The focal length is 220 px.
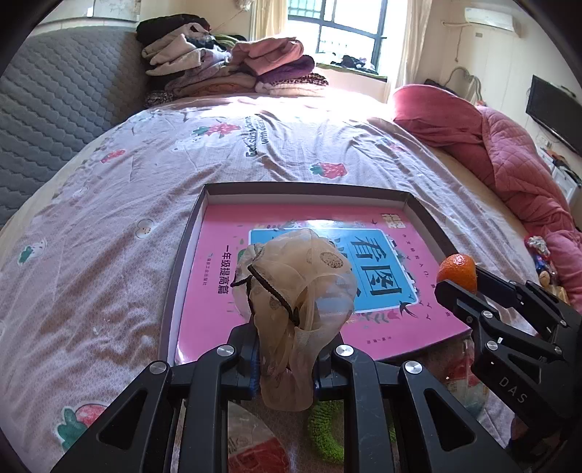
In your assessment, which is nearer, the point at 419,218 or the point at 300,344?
the point at 300,344

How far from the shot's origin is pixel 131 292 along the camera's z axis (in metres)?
0.18

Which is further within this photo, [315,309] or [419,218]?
[419,218]

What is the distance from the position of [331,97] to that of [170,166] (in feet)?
3.42

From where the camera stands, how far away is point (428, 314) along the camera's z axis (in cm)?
18.9

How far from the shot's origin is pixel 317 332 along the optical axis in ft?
0.27

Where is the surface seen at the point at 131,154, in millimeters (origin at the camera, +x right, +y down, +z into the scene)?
(-350, -213, 379)

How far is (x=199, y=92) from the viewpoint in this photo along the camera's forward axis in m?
0.88

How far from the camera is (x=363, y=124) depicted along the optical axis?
0.57 meters

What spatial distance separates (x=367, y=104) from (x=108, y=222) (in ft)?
3.93

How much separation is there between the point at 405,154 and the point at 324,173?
293 mm

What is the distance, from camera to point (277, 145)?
1.399ft

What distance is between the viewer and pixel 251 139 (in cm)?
43.6

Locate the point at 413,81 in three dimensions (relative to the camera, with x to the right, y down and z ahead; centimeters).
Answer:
(161.1, -214.4, 192.0)

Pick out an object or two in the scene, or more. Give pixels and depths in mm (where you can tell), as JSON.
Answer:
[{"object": "bedspread", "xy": [109, 218], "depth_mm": 245}, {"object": "beige gauzy hair scrunchie", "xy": [297, 291], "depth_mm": 89}, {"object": "pink quilt", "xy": [509, 164]}, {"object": "fuzzy green ring", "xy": [327, 429]}]

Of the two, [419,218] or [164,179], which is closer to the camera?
[419,218]

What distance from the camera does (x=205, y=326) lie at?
6.63 inches

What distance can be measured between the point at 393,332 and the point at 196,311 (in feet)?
0.57
